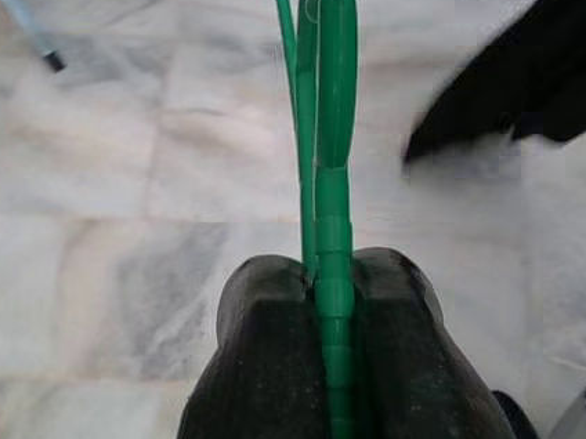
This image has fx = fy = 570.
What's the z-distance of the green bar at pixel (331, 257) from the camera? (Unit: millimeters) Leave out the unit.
79
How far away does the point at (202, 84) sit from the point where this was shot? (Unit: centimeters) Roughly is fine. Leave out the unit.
94
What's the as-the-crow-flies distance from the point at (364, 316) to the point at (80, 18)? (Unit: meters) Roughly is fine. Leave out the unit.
1.06
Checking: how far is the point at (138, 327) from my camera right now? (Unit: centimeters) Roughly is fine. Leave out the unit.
78
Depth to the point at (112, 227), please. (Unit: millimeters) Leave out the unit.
842
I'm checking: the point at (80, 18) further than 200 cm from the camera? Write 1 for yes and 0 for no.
0
